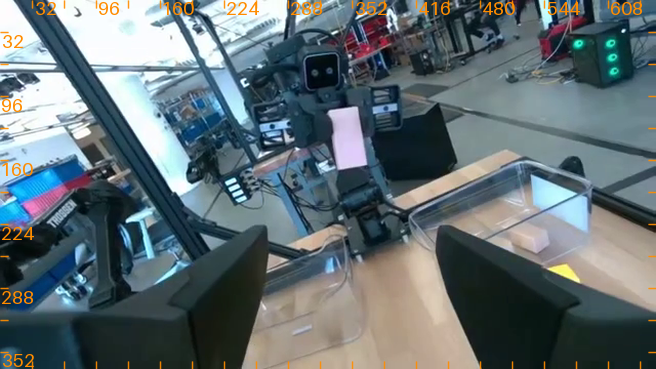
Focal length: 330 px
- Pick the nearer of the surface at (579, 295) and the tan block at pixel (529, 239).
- the surface at (579, 295)
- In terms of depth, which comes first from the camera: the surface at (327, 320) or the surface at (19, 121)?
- the surface at (327, 320)
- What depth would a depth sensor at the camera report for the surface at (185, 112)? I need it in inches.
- roughly 188.4 inches
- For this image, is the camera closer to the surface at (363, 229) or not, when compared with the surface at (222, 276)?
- nope
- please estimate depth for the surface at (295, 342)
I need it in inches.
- roughly 22.1 inches
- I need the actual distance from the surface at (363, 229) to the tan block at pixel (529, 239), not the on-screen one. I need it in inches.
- roughly 12.3 inches
